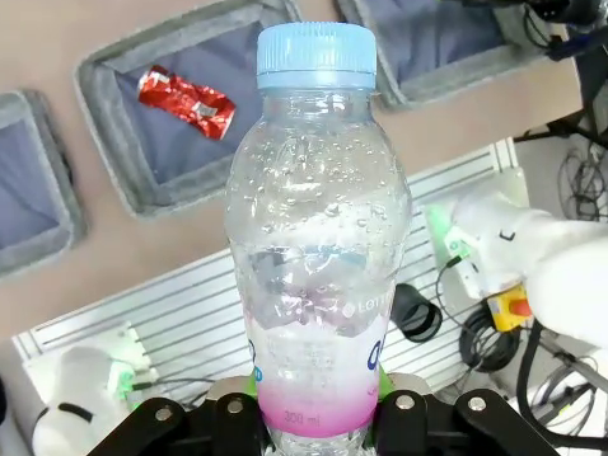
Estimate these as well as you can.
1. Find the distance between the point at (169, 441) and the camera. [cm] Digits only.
9.7
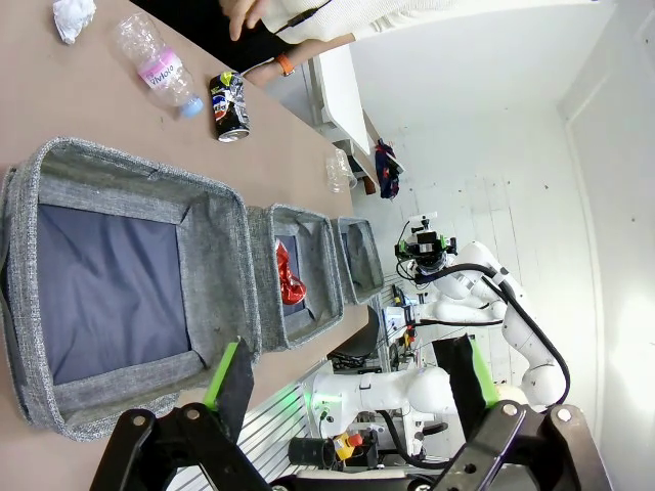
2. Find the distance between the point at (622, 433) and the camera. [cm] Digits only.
242.8
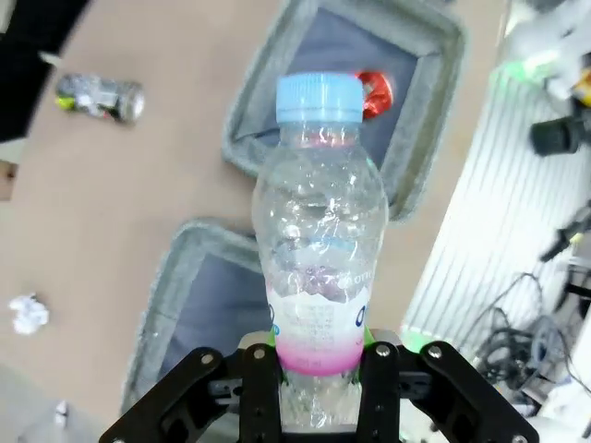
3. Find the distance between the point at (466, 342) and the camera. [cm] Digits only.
60.9
